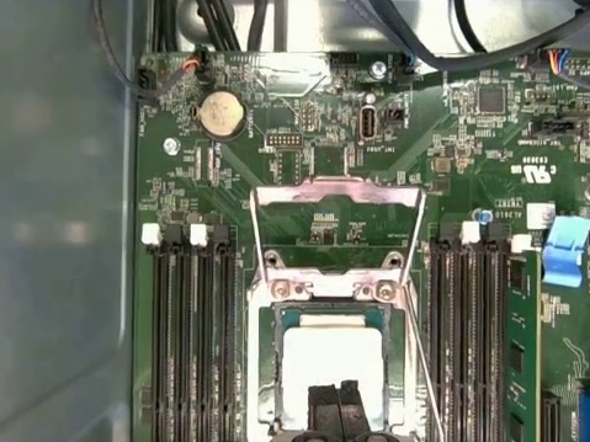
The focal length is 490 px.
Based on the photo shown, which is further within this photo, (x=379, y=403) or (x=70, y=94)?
(x=379, y=403)

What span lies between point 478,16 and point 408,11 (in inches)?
1.35

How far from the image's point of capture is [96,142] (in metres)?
0.190

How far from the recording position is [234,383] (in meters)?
0.222

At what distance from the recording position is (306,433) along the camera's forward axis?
0.113m

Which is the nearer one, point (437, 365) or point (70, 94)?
point (70, 94)

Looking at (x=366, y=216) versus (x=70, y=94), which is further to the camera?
(x=366, y=216)

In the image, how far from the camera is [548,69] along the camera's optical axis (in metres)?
0.218

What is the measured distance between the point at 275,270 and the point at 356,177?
5.5 cm

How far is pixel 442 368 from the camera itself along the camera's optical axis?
0.217 metres

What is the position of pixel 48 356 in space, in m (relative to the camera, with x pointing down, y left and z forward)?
(0.044, 0.080, 0.161)

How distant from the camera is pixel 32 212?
149mm

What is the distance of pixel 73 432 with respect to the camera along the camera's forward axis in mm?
179

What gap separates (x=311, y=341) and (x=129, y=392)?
8.7 cm

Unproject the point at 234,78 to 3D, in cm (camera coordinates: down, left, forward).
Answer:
(-6.6, 2.8, 22.4)

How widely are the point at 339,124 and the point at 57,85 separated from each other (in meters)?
0.116

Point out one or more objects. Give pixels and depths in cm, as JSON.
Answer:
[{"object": "cpu cover", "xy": [336, 187], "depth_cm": 22.1}, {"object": "circuit board", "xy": [286, 152], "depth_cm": 22.3}]

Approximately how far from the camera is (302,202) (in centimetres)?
22.1
